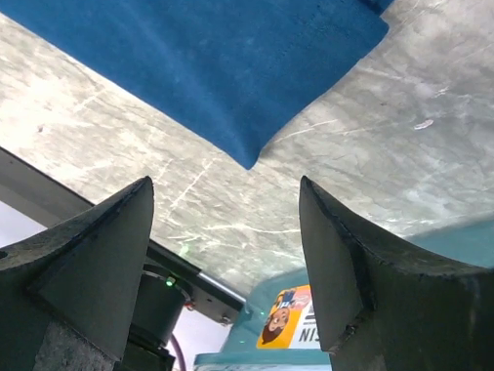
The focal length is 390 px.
### How much left-right adjustment before the fingers are lined up with the blue cloth at (182, 2) in cm?
Left 2.0 cm

### Along the gripper's pointing direction, how far is the fingertip plane from the blue cloth at (182, 2) in cm?
About 7.3 cm

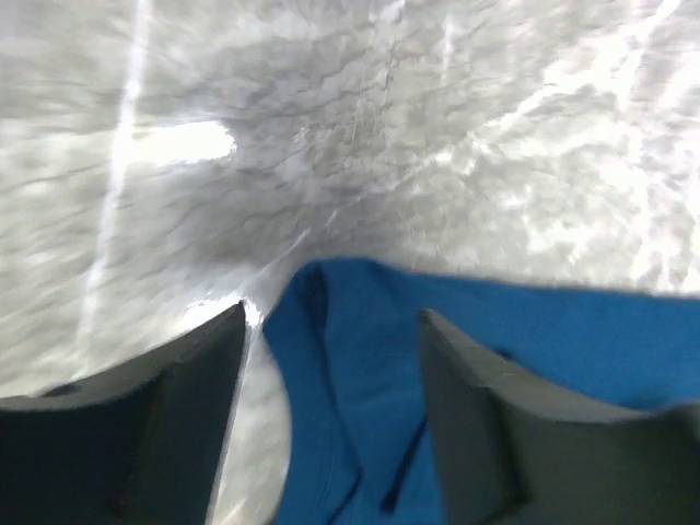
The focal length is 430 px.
### How much left-right adjustment before the fingers are lined up with the blue cloth at (341, 330) in cm?
Right 0.2 cm

### Along the gripper's pointing direction, how far is the fingertip plane from the blue cloth at (341, 330) in cm?
About 3.1 cm

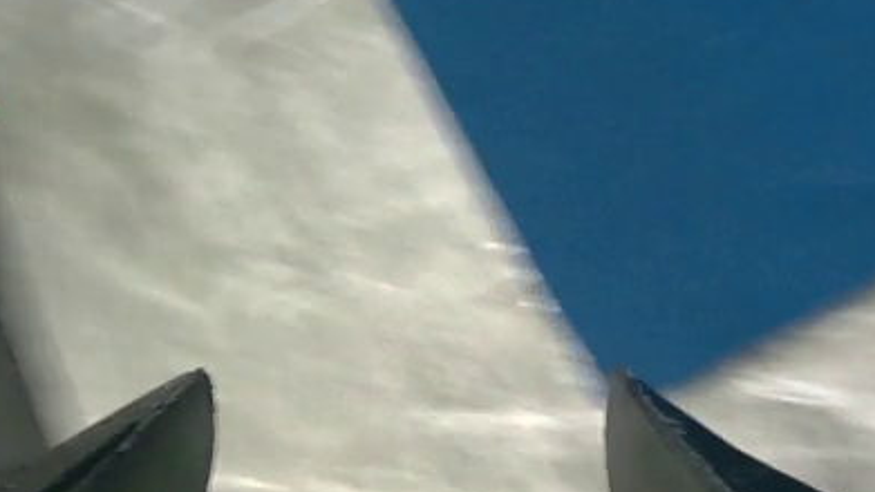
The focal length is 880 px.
### How much left-right adjustment before the fingers are lined up with the blue cloth at (764, 21) in cm?
Right 8.7 cm

### Along the gripper's pointing direction, how far is the fingertip plane from the blue cloth at (764, 21) in cm?
About 11.1 cm

